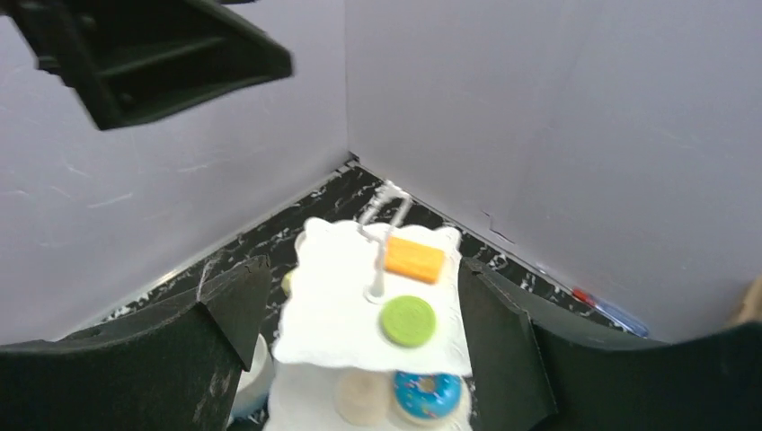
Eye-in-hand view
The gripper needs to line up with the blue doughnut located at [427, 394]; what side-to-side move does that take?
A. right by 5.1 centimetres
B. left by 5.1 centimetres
A
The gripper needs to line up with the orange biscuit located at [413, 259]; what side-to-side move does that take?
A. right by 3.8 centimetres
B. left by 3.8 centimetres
A
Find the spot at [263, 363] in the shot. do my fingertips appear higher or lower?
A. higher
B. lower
A
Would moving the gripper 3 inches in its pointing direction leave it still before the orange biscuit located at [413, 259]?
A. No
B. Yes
B
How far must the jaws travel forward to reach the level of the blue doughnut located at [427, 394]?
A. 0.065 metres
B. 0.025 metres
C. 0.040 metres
B
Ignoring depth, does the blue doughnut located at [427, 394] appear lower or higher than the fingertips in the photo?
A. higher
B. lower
B
